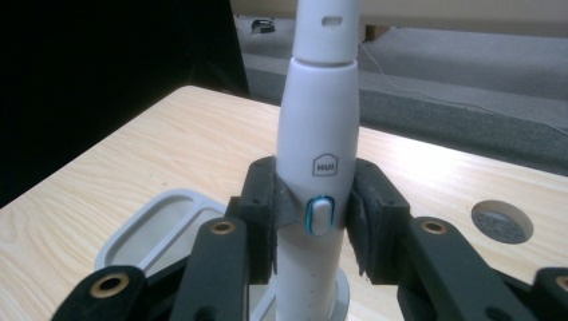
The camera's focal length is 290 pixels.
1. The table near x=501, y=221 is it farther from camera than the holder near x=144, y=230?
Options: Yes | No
Yes
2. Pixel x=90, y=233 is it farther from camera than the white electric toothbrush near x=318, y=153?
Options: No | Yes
Yes
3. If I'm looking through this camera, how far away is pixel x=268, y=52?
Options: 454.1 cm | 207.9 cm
207.9 cm
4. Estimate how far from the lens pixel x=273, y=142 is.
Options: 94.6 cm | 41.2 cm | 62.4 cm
41.2 cm
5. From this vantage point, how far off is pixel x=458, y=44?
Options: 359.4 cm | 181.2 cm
181.2 cm
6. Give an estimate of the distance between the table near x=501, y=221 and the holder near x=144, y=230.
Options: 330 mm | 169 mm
330 mm
